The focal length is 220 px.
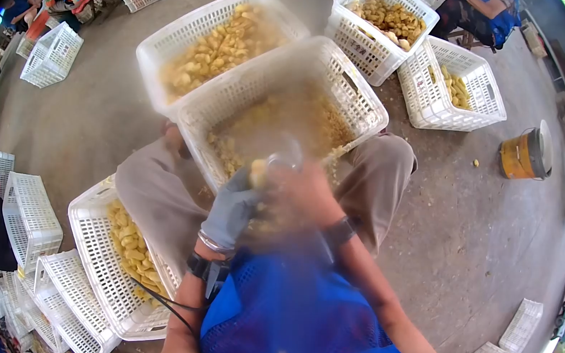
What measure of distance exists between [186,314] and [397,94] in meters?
1.113

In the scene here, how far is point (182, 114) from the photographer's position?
1.862 ft

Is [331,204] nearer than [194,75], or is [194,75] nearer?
[331,204]

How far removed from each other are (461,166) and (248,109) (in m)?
1.089

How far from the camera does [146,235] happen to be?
14.76 inches

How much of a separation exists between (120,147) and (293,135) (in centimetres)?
76.7

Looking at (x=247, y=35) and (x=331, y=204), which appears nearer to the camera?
(x=331, y=204)

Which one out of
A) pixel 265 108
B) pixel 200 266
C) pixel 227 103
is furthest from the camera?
pixel 265 108

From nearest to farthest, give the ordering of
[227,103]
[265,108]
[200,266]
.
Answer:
[200,266]
[227,103]
[265,108]

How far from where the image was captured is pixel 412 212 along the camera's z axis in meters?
0.840

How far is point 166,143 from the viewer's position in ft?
1.867

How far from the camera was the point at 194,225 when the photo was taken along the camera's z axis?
42.0 cm

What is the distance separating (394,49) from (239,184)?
72.1 cm

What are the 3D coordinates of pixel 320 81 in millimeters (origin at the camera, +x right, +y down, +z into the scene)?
(144, -374, 800)

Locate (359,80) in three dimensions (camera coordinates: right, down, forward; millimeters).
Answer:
(223, -285, 577)

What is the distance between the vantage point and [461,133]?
88.9 centimetres

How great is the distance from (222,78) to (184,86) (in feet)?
0.755

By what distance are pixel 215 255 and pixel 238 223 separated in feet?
0.224

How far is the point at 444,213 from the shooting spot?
853 mm

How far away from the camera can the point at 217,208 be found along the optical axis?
0.344 metres

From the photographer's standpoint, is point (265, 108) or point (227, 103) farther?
point (265, 108)

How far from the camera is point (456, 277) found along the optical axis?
823 mm

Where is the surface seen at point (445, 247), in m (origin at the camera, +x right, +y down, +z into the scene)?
(0.810, 0.340, 0.839)
